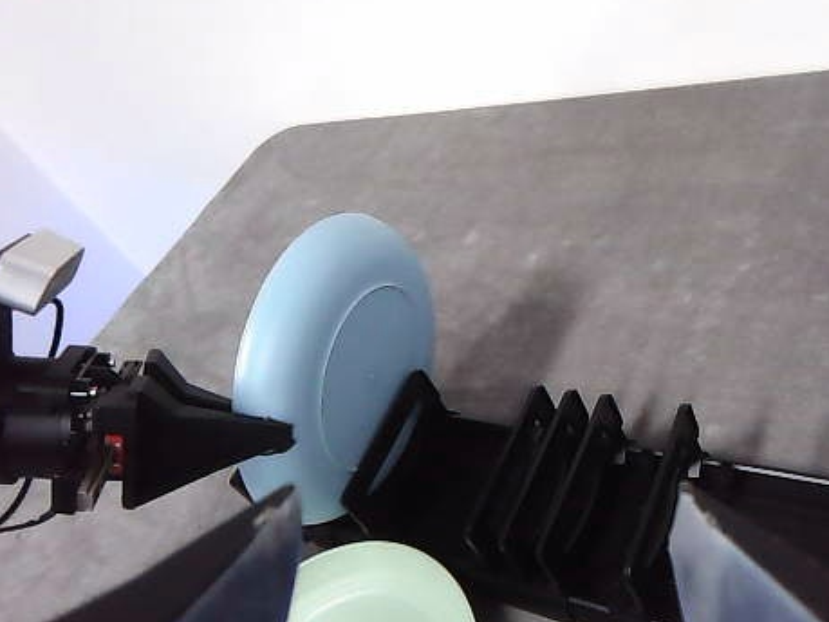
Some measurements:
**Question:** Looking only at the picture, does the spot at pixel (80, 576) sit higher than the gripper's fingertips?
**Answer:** No.

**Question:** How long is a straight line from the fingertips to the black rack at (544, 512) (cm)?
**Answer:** The fingertips are 31.7 cm from the black rack at (544, 512).

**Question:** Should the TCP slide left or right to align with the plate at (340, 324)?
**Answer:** It's left for the plate at (340, 324).

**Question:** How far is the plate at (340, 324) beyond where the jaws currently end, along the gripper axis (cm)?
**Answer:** 33.4 cm in the pointing direction.

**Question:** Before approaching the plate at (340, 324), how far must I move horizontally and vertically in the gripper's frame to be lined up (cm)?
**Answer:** To line the gripper up with the plate at (340, 324) in its own frame, it should move 8.6 cm to the left and 8.7 cm down.

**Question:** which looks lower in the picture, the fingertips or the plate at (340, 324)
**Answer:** In the picture, the fingertips appear lower than the plate at (340, 324).

